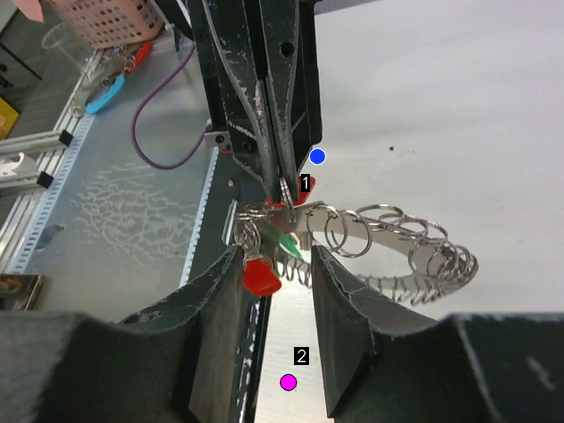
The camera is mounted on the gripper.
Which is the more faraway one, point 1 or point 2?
Point 1 is further.
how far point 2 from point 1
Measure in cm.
It's about 31 centimeters.
